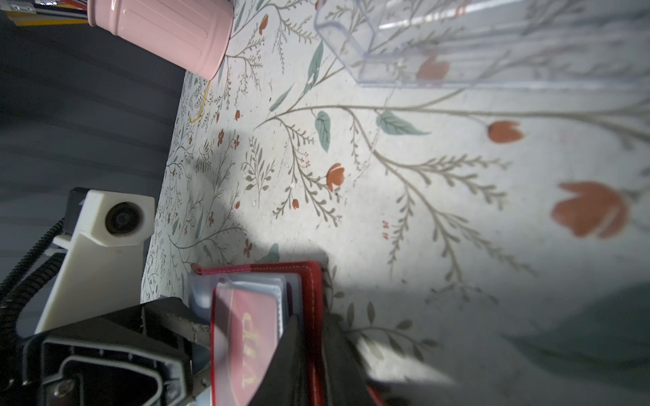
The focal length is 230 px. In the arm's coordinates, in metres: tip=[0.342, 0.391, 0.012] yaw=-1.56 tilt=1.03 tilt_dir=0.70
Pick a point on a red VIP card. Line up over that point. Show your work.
Red VIP card: at (244, 312)
Where the gripper would land: (316, 329)
Gap right in the picture ≈ -0.023 m
Gap up in the picture ≈ 0.006 m
Picture right, in the arm's axes = (cos(yaw), sin(yaw)) = (cos(-1.56), sin(-1.56)) = (0.011, -1.000)
Picture up, in the arm's axes = (-sin(yaw), cos(yaw)) = (1.000, 0.011)
Move = gap right × picture right + gap up × picture up = -0.023 × (0.011, -1.000) + 0.006 × (1.000, 0.011) = (0.006, 0.023) m
New position = tip + move = (0.342, 0.391) + (0.006, 0.023) = (0.348, 0.414) m
Distance to move = √(0.006² + 0.023²) = 0.024 m
Lined up before the move (within 0.02 m)? 0.024 ≥ 0.02, so no
